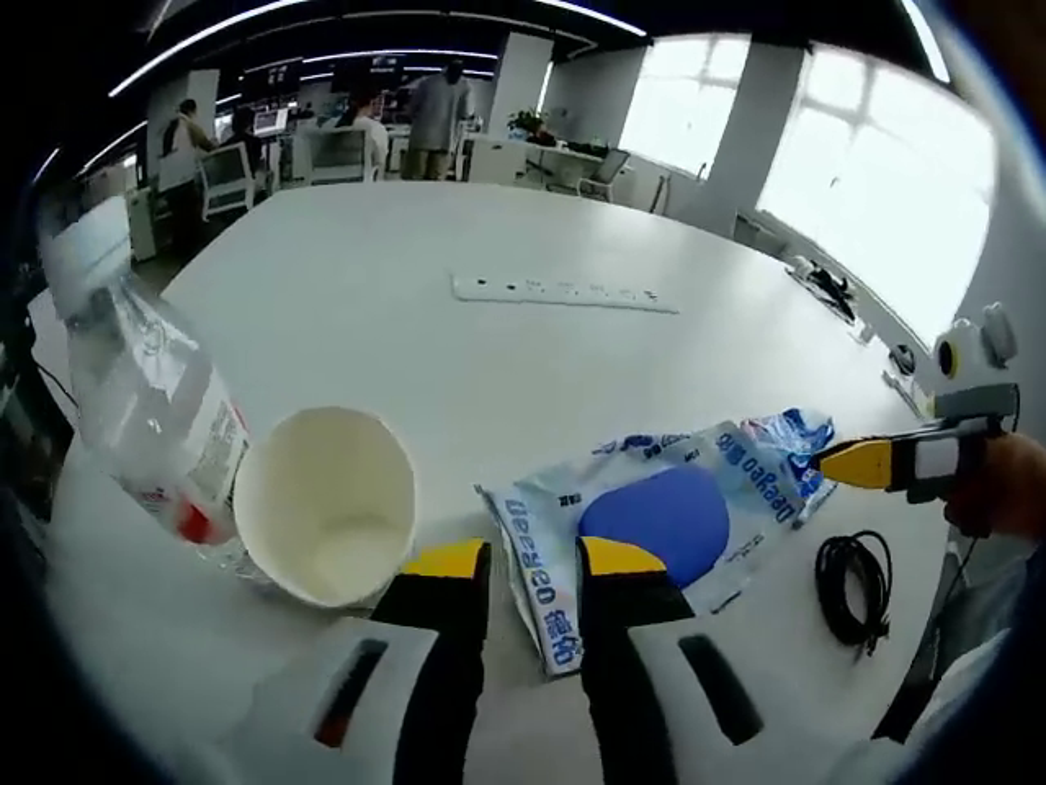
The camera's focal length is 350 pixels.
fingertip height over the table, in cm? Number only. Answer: 5.8
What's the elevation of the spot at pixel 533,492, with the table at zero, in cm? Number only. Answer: 1.6
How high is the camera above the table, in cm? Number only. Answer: 17.9
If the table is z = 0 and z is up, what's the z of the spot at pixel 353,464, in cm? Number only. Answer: 5.4
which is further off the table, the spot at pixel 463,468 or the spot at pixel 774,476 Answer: spot at pixel 774,476
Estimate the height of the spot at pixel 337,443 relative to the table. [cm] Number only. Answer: 6.5
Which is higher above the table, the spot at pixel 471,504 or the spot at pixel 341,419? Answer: spot at pixel 341,419
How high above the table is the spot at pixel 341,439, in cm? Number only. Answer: 6.8
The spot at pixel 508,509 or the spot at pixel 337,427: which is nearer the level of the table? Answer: spot at pixel 508,509
